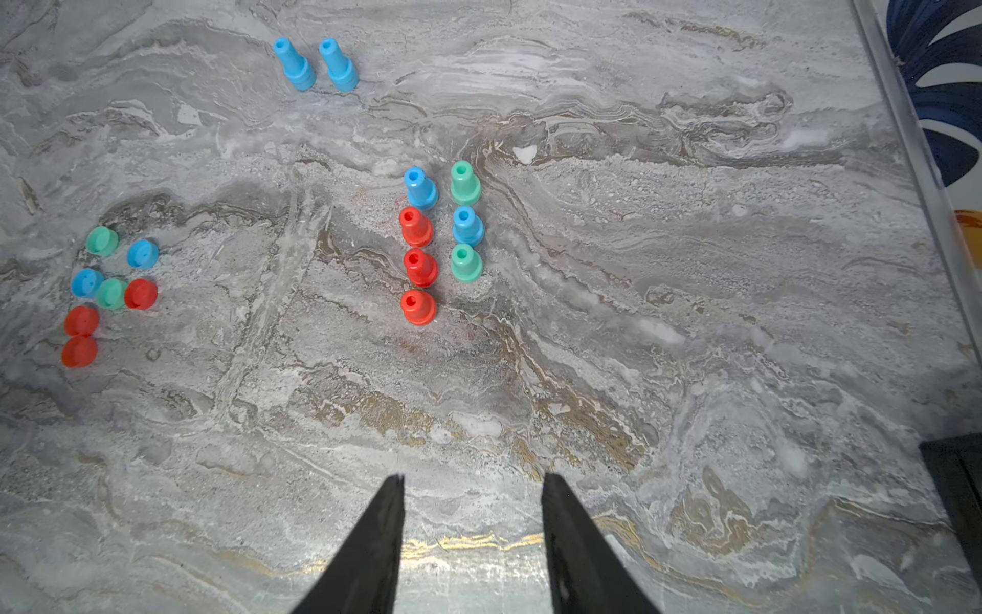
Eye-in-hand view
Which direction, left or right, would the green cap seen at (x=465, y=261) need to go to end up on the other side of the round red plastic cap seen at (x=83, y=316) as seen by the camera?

Left.

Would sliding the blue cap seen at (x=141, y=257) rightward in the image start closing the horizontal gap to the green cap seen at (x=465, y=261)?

Yes.

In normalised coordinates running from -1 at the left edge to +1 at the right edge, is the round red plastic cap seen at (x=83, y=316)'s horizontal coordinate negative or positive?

Negative.

